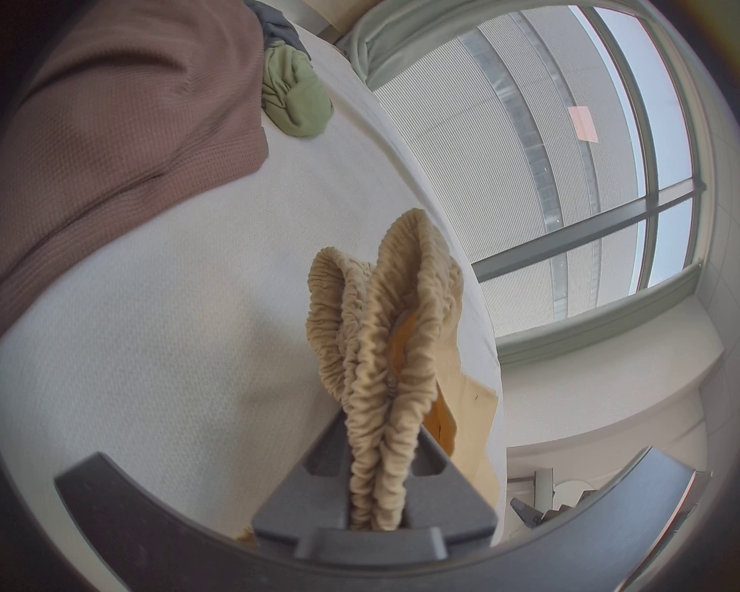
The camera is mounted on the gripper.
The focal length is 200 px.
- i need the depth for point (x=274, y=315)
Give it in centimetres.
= 9.9
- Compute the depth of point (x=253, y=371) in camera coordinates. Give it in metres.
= 0.081
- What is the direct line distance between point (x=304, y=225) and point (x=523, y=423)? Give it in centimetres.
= 212.8
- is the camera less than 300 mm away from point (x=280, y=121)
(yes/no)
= Yes
